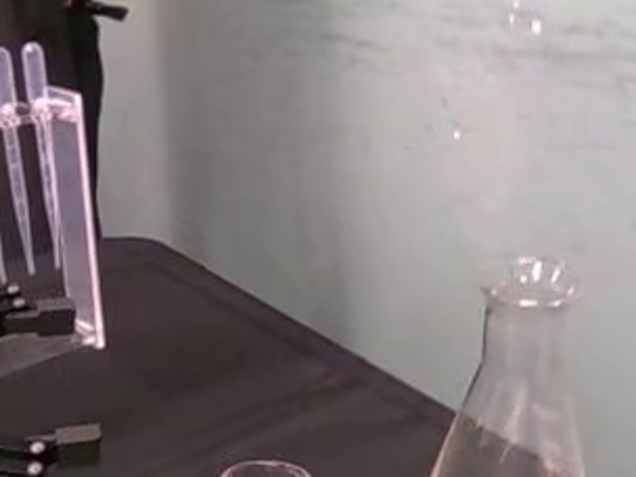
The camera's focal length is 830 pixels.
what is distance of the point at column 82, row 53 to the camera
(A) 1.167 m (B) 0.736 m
A
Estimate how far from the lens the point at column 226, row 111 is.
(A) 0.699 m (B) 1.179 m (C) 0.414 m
B
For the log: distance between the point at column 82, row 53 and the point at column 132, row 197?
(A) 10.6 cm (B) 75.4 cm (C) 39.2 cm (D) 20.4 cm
C
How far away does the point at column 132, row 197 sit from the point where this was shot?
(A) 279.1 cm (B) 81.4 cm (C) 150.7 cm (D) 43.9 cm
C
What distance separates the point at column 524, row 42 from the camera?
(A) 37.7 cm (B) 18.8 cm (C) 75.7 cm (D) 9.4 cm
C
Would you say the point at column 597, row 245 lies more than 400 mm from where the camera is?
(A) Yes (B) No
A
